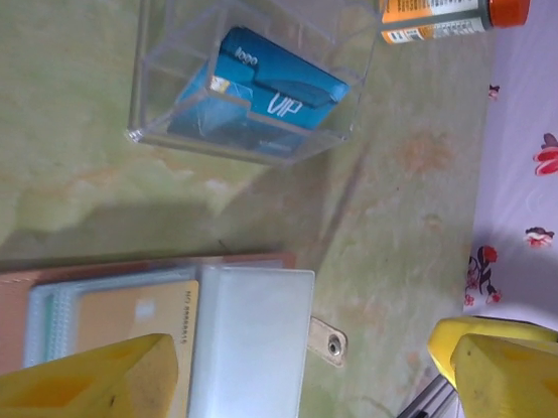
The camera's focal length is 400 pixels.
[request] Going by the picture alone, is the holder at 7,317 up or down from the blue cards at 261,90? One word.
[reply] Down
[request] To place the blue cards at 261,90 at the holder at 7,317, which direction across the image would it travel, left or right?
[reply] Left
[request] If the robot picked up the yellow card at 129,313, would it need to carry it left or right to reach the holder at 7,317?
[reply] Left
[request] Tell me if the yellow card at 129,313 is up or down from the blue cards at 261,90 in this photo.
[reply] Down
